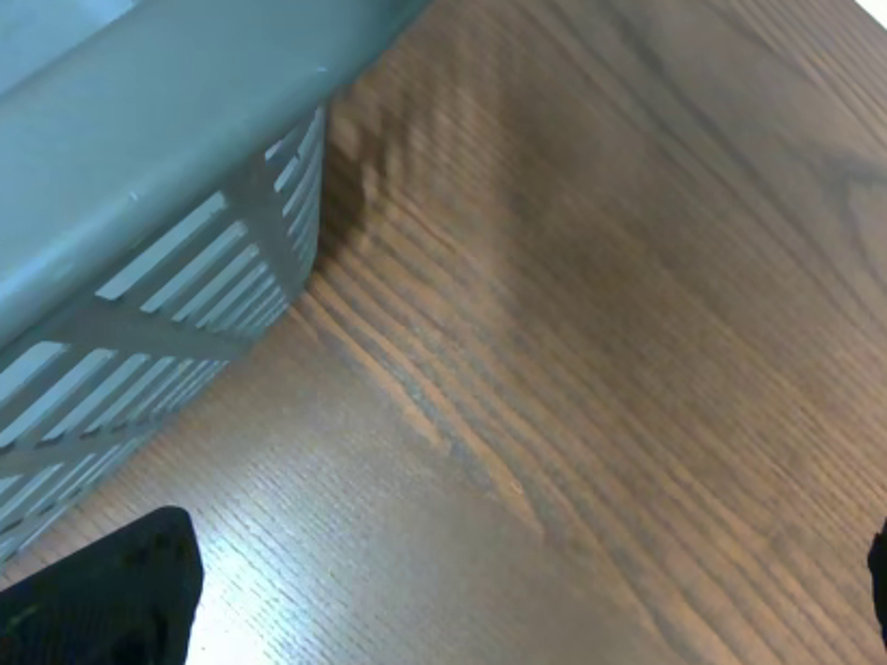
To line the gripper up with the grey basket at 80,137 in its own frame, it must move 2 inches up.
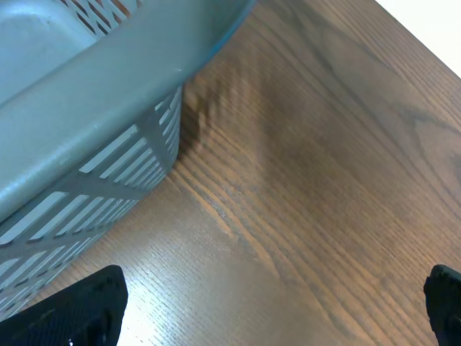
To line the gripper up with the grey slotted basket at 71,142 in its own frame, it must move 2 inches up.
